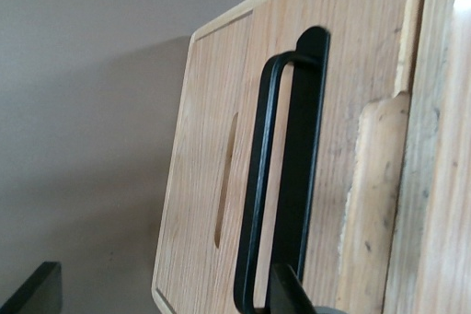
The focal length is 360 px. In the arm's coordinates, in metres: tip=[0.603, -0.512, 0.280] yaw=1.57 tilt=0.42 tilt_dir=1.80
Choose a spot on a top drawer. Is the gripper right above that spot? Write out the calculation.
Top drawer: pixel (344, 95)
Going straight down, the gripper lands at: (83, 166)
Gap right in the image ≈ 0.109 m
Gap up in the image ≈ 0.072 m
Image right, in the arm's axes = (cos(yaw), sin(yaw)) = (cos(1.57), sin(1.57)) = (0.001, 1.000)
Image up, in the arm's axes = (-sin(yaw), cos(yaw)) = (-1.000, 0.001)
Move = gap right * image right + gap up * image up = 0.109 * (0.001, 1.000) + 0.072 * (-1.000, 0.001) = (-0.072, 0.109) m
New position = tip + move = (0.603, -0.512) + (-0.072, 0.109) = (0.531, -0.403) m
Distance to move = sqrt((-0.072)^2 + 0.109^2) = 0.131 m
Lined up (within 0.02 m)? 0.131 >= 0.02, so no
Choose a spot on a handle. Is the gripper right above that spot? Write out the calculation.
Handle: pixel (283, 187)
Going straight down, the gripper lands at: (83, 166)
Gap right in the image ≈ 0.092 m
Gap up in the image ≈ 0.015 m (measured parallel to the ground, though from here the point appears below the landing spot)
Image right, in the arm's axes = (cos(yaw), sin(yaw)) = (cos(1.57), sin(1.57)) = (0.001, 1.000)
Image up, in the arm's axes = (-sin(yaw), cos(yaw)) = (-1.000, 0.001)
Move = gap right * image right + gap up * image up = 0.092 * (0.001, 1.000) + 0.015 * (-1.000, 0.001) = (-0.015, 0.092) m
New position = tip + move = (0.603, -0.512) + (-0.015, 0.092) = (0.588, -0.420) m
Distance to move = sqrt((-0.015)^2 + 0.092^2) = 0.093 m
Lined up (within 0.02 m)? 0.093 >= 0.02, so no
